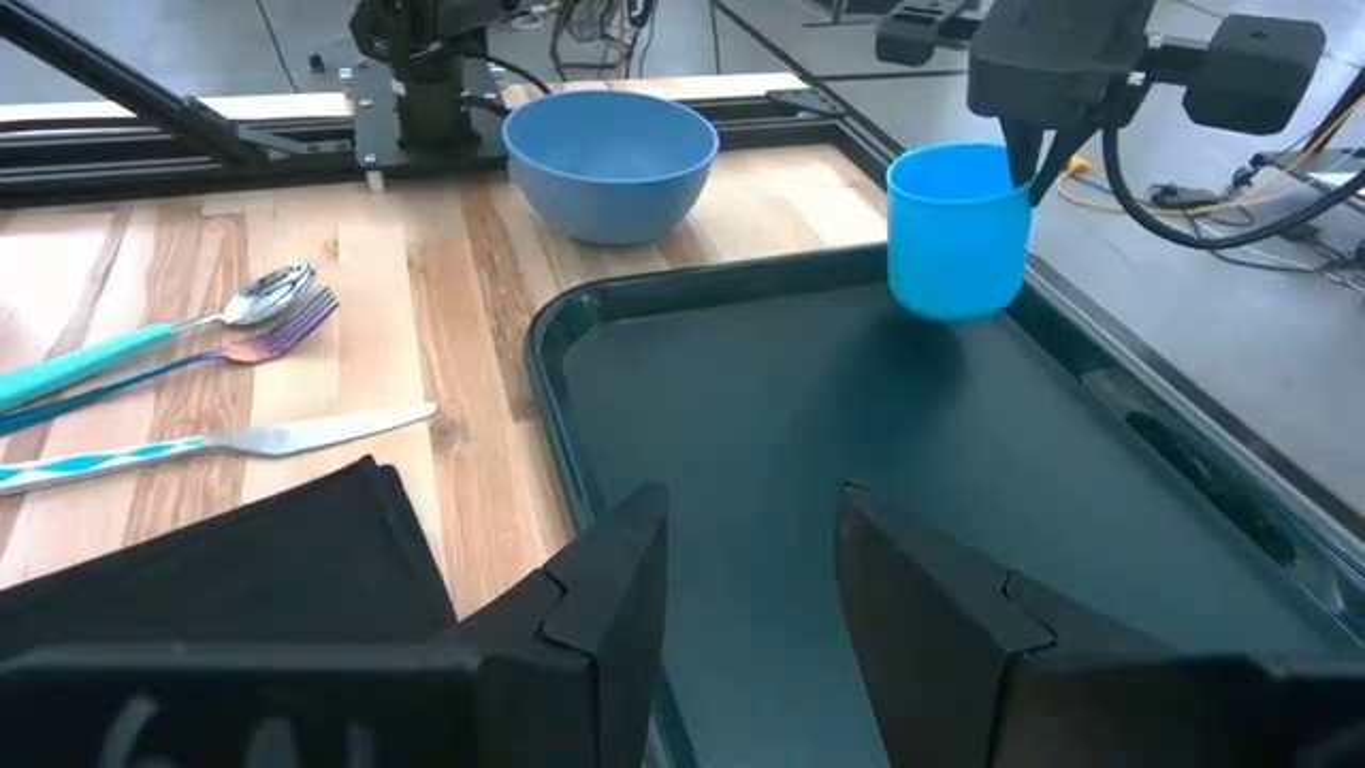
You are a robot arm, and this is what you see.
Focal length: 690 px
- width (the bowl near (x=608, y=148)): 0.135 m
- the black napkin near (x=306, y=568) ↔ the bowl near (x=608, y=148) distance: 0.387 m
